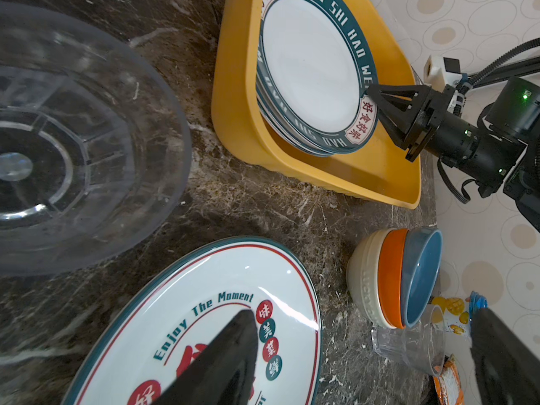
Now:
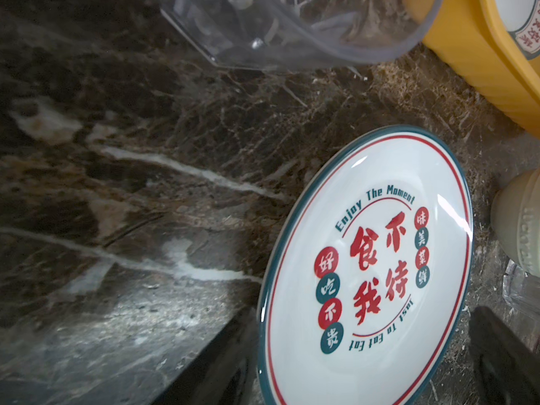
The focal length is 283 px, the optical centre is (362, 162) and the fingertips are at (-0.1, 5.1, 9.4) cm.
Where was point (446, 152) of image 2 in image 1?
[278, 246]
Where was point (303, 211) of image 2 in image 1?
[98, 361]
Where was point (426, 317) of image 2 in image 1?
out of view
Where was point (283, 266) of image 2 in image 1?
out of view
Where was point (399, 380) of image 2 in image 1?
out of view
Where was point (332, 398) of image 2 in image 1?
out of view
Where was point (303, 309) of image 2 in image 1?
out of view
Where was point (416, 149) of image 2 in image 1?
[243, 254]
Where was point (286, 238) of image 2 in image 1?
[74, 398]
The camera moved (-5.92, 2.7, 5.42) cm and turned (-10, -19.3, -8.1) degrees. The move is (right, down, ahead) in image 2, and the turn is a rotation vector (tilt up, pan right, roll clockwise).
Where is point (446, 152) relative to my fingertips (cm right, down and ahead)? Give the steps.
In image 1: (278, 246)
Lens distortion: small
Without the rotation = (278, 246) rotated by (10, 19.3, 8.1) degrees = (370, 187)
Shift in x = 370 − 446 = -76 px
Pixels from centre = 370 − 362 = 8 px
Depth = (focal length × move right − pixels from centre × move ahead) / shift = (283 × (-5.92) − 8 × 5.42) / (-76) = (-1675.36 − 43.36) / (-76) = -1718.72 / (-76) = 22.6 cm
Right of the camera = (x − centre x) × depth / focal length = (446 − 362) × 22.6 / 283 = 6.7 cm
Down from the camera = (y − centre y) × depth / focal length = (152 − 162) × 22.6 / 283 = -0.8 cm
From the fingertips = (right, down, depth) − fingertips = (6.7, -0.8, 22.6) − (-0.1, 5.1, 9.4) = (6.8, -5.9, 13.2) cm
Is that point where the fingertips would close? no
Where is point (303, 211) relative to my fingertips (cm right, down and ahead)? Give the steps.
In image 1: (98, 361)
Lens distortion: small
Without the rotation = (98, 361) rotated by (10, 19.3, 8.1) degrees = (235, 242)
Shift in x = 235 − 303 = -68 px
Pixels from centre = 235 − 362 = -127 px
Depth = (focal length × move right − pixels from centre × move ahead) / shift = (283 × (-5.92) − (-127) × 5.42) / (-68) = (-1675.36 − (-688.34)) / (-68) = -987.02 / (-68) = 14.5 cm
Right of the camera = (x − centre x) × depth / focal length = (303 − 362) × 14.5 / 283 = -3.0 cm
Down from the camera = (y − centre y) × depth / focal length = (211 − 162) × 14.5 / 283 = 2.5 cm
From the fingertips = (right, down, depth) − fingertips = (-3.0, 2.5, 14.5) − (-0.1, 5.1, 9.4) = (-2.9, -2.6, 5.1) cm
Is that point where the fingertips would close? no
